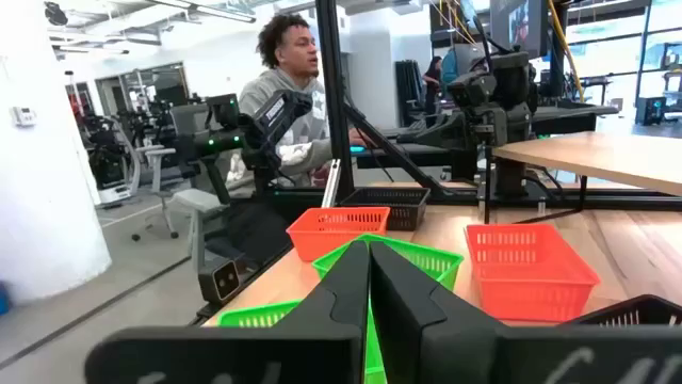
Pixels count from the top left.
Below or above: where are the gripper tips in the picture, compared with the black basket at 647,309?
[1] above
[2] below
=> 1
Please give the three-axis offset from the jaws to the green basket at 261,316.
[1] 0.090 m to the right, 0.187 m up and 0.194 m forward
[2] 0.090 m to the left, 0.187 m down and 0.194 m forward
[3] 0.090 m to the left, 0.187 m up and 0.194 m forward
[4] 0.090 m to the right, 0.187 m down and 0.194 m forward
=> 2
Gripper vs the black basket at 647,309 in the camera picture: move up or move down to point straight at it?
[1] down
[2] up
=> 1
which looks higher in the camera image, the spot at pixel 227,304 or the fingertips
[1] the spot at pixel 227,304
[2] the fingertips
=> 2
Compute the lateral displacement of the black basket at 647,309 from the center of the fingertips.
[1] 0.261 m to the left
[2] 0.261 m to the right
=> 2
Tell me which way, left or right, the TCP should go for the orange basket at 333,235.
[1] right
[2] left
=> 2
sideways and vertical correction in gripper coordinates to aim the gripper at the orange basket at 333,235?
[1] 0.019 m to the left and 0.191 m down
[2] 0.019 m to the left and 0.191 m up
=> 1
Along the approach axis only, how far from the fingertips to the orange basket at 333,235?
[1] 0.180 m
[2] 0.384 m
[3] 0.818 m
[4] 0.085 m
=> 2
